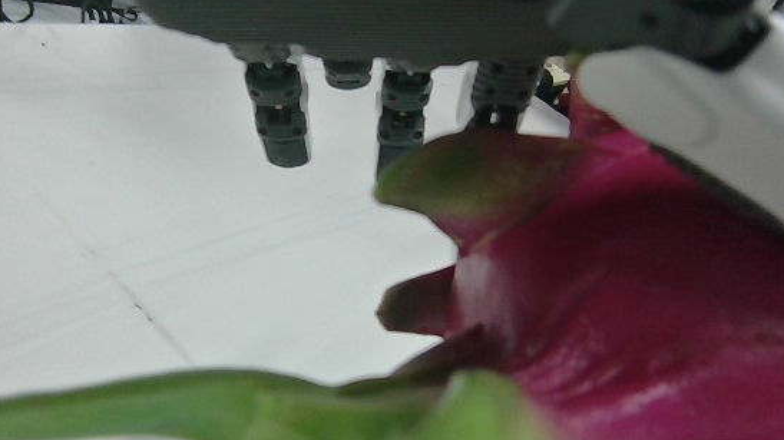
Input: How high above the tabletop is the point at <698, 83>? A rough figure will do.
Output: 35 cm.
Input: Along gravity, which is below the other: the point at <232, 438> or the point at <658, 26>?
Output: The point at <232, 438>.
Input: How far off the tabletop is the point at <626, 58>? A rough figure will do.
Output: 35 cm.
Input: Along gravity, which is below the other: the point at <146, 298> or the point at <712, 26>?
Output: The point at <146, 298>.
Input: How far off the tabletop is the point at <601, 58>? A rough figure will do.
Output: 35 cm.
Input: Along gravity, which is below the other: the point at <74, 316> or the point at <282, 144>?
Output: The point at <74, 316>.
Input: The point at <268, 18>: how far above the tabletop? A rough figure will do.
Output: 33 cm.
